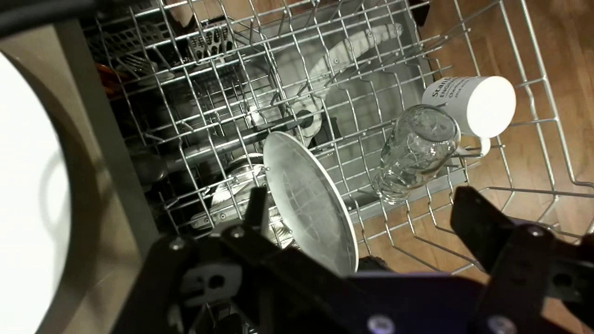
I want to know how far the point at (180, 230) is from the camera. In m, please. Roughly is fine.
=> Around 0.49 m.
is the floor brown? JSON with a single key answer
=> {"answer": "yes"}
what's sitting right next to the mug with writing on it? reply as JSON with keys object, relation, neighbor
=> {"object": "mug with writing", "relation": "next to", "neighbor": "clear drinking glass"}
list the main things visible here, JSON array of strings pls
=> ["wire dish rack", "white mug", "clear glass", "plate", "utensils", "wood-look floor", "black gripper"]
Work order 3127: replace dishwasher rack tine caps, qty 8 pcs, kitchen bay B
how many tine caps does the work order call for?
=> 8 pcs
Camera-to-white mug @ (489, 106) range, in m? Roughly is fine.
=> Around 0.45 m.
